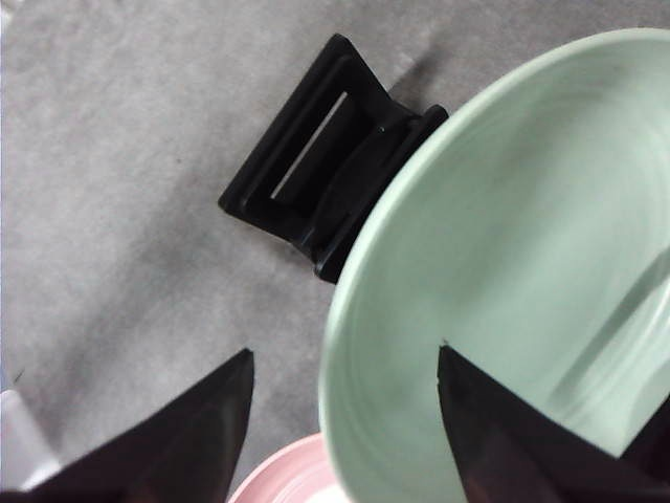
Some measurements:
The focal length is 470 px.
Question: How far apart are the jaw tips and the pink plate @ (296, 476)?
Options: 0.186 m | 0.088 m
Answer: 0.186 m

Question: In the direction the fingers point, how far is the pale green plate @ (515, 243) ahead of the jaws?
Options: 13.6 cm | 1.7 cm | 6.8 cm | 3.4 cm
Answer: 6.8 cm

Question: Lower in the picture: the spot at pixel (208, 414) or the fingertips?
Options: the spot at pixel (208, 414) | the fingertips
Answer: the spot at pixel (208, 414)

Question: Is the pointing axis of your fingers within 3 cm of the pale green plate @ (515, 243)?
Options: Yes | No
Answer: No

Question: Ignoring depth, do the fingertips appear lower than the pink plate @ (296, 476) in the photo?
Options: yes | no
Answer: no

